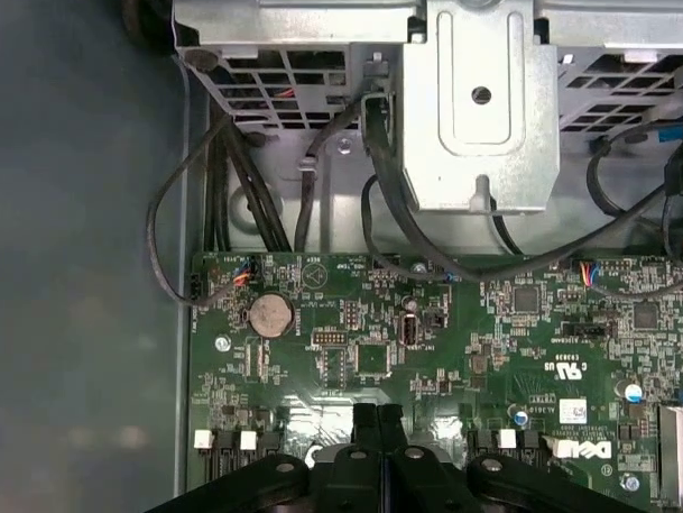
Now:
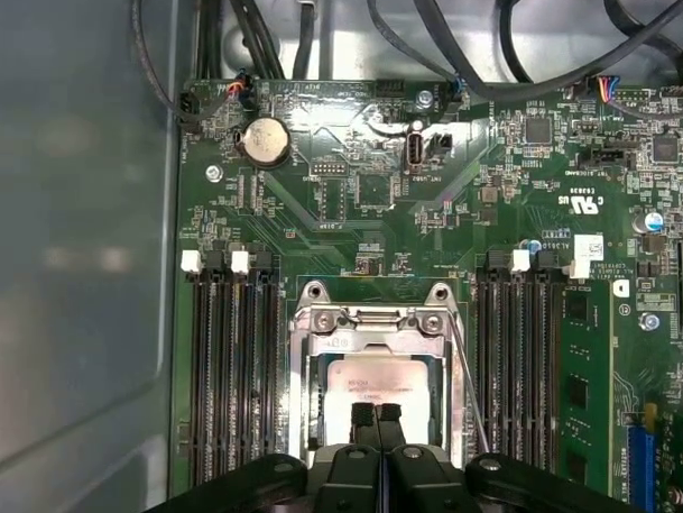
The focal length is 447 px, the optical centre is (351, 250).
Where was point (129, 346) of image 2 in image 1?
out of view
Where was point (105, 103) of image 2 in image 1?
[125, 333]
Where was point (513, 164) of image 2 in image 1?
[502, 333]
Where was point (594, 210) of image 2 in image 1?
[578, 375]
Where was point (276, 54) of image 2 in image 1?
[279, 218]
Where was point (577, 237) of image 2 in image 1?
[561, 401]
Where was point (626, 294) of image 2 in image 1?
[608, 455]
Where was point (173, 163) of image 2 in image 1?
[184, 335]
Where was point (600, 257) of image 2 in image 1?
[584, 420]
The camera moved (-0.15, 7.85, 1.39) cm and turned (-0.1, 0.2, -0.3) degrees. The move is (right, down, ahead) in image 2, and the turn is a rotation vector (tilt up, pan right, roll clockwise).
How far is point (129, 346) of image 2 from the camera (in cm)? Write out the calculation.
Match in image 1: out of view, so can't triangulate
Depth ≈ 16.5 cm
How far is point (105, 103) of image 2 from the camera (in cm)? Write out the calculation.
Match in image 1: (125, 333)
Lens distortion: small
Corrected for the turn = (125, 333) rotated by (0.1, -0.2, 0.3) degrees = (123, 331)
Disparity in y = 331 − 103 = 228 px
Pixels from centre = 331 − 250 = 81 px
Depth = (focal length × move down − pixels from centre × move ahead) ÷ disparity = (447 × 7.85 − 81 × 1.39) ÷ 228 = (3508.95 − 112.59) ÷ 228 = 3396.36 ÷ 228 = 14.9 cm
